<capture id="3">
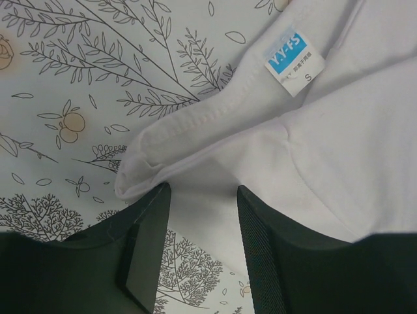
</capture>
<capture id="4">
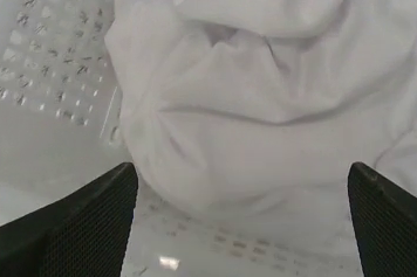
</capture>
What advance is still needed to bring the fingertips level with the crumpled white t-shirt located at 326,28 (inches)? 4.0 inches
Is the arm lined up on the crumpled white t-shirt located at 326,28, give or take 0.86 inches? no
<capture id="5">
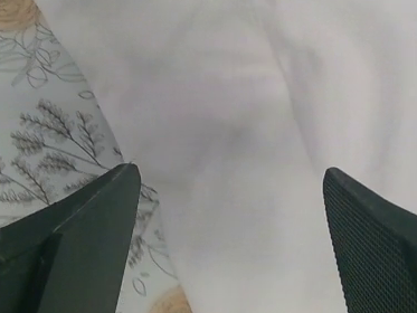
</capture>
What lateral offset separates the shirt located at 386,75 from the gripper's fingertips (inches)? 3.0 inches to the right
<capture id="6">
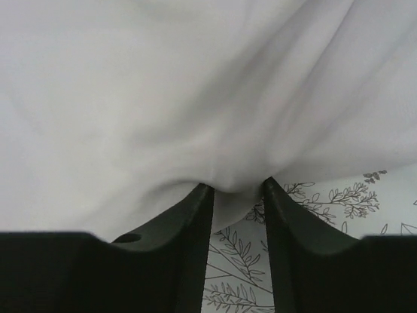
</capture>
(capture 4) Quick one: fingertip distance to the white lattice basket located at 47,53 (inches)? 6.7 inches
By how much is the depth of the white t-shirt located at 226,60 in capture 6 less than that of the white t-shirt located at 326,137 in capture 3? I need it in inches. 1.3 inches
